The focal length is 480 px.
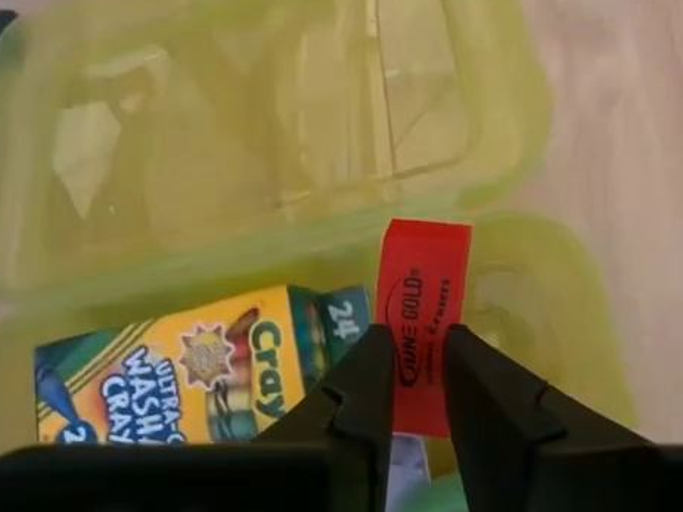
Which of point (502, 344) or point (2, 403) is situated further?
point (2, 403)

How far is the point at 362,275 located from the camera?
6.77 inches

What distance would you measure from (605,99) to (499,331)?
92mm

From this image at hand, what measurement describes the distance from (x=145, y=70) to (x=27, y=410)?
0.150 m

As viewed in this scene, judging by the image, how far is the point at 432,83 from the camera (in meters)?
0.184

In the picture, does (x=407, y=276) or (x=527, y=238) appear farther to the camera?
(x=527, y=238)

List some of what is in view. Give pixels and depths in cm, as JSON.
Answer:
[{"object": "yellow crayon box", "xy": [189, 379], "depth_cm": 15.9}]

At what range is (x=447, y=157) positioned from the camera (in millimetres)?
176

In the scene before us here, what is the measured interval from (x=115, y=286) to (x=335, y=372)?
128 mm

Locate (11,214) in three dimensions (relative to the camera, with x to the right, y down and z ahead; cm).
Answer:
(-13.5, -1.7, 20.7)

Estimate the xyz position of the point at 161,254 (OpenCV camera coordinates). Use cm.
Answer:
(-7.1, 0.0, 19.8)

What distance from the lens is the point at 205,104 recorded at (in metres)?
0.212

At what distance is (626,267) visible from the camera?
15.3cm

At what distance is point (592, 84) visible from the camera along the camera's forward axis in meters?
0.168

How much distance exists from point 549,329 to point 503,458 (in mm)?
98

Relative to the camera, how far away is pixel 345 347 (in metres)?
0.168

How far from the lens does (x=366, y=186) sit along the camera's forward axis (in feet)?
0.597

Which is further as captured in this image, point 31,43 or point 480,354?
point 31,43
